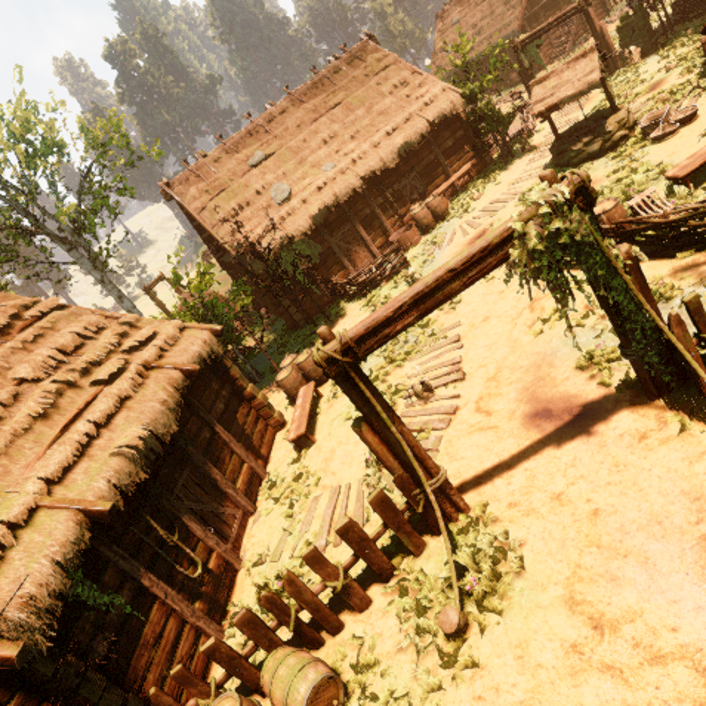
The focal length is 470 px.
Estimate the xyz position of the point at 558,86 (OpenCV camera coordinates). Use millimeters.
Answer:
(6416, -8328, 14460)

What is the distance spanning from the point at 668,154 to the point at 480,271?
415 inches

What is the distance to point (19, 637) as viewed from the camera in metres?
5.85

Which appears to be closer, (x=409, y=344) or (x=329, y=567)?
(x=329, y=567)

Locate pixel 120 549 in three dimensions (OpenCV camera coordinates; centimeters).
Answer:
(-378, 318, 784)

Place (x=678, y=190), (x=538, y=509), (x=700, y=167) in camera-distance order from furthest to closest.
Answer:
(x=700, y=167)
(x=678, y=190)
(x=538, y=509)

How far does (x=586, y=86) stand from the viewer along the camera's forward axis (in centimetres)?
1377

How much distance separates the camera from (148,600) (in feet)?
26.0

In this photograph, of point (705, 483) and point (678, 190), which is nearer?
point (705, 483)

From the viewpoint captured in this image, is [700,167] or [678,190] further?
[700,167]

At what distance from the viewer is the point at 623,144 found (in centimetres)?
1460

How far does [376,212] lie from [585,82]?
30.0ft

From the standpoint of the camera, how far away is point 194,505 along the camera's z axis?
9880 millimetres

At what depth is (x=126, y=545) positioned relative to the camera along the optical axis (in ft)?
26.5

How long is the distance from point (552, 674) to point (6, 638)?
20.5 feet

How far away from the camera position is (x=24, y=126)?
2044 cm

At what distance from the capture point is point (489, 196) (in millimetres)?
18825

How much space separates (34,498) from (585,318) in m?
9.99

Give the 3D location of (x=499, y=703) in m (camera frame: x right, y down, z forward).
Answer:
(1.59, 3.79, 5.24)

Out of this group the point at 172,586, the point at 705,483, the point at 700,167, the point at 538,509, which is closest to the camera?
the point at 705,483

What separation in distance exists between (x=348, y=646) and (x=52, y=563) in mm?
4257

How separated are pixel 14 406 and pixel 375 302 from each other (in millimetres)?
10814

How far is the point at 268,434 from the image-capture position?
1335cm
